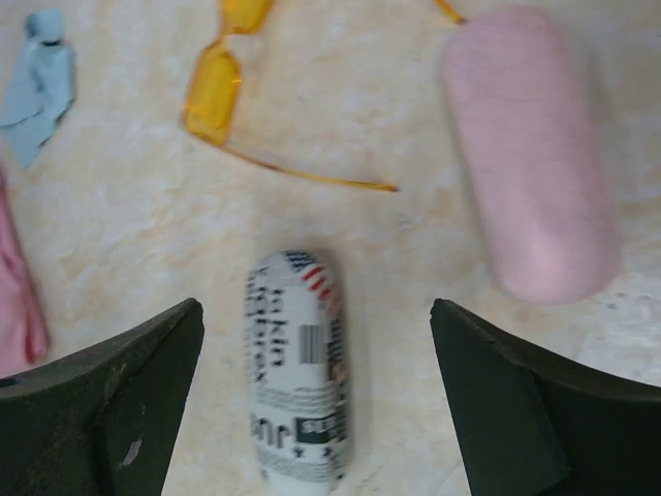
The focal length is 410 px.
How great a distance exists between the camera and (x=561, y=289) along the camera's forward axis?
0.20 meters

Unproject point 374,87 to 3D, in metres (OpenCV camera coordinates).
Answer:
(0.029, -0.110, 0.270)

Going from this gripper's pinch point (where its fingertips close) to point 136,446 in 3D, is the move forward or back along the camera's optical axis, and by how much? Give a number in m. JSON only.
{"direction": "back", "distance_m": 0.054}

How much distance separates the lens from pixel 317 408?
24.1cm

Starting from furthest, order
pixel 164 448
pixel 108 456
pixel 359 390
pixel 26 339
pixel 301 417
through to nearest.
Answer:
pixel 26 339 > pixel 359 390 > pixel 301 417 > pixel 164 448 > pixel 108 456

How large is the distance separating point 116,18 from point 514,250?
0.40 metres

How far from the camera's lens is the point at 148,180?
1.152 feet

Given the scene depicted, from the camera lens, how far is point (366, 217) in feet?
0.89

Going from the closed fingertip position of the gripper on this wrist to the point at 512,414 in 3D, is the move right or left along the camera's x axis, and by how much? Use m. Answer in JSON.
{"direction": "right", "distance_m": 0.043}

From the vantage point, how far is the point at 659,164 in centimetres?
20.7

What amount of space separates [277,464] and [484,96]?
9.67 inches

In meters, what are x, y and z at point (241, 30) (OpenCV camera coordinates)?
(-0.064, -0.159, 0.290)

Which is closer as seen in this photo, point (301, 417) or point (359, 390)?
point (301, 417)

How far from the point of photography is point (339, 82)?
0.28m

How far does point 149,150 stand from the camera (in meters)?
0.35

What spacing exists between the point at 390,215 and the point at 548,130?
10.2cm

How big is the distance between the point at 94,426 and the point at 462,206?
218 millimetres

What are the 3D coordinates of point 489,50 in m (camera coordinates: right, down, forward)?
(0.082, -0.104, 0.207)

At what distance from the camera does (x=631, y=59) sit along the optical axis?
0.21m

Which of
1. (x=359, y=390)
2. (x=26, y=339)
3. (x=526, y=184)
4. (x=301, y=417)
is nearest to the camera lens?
(x=526, y=184)

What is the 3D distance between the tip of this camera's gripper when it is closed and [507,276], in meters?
0.11

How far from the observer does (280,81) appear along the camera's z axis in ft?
0.98

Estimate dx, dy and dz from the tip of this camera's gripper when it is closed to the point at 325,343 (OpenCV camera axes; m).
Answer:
(0.001, 0.036, 0.099)

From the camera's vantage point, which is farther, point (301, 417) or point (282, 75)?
point (282, 75)

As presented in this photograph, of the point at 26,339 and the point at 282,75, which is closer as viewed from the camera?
the point at 282,75

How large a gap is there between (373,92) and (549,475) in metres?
0.25

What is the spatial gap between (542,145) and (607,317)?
0.10 meters
